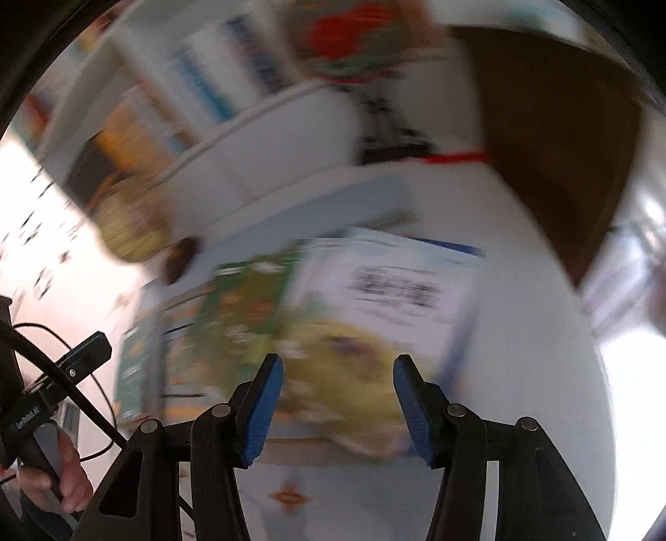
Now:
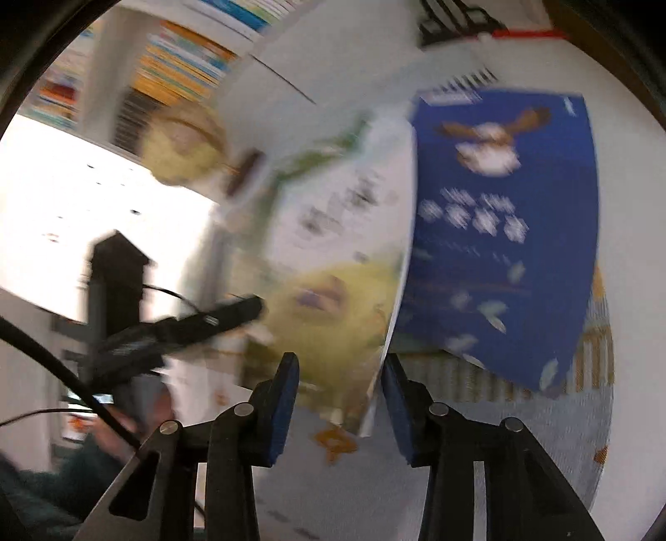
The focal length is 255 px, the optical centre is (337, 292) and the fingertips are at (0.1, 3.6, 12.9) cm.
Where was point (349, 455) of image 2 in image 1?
[305, 506]
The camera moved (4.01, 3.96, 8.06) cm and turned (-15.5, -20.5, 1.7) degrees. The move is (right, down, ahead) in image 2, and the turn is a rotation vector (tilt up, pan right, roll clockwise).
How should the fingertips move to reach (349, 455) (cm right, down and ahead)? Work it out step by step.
Same point in image 1: (305, 506)
Lens distortion: too large to triangulate
Estimated depth ≈ 15.5 cm
Right of the camera ≈ 0.8 cm
Down from the camera ≈ 11.6 cm
From the fingertips = (right, down, depth) - fingertips = (0.8, 11.6, 15.5) - (0.1, 3.6, 12.9) = (0.7, 8.0, 2.6) cm
Between the fingers? no
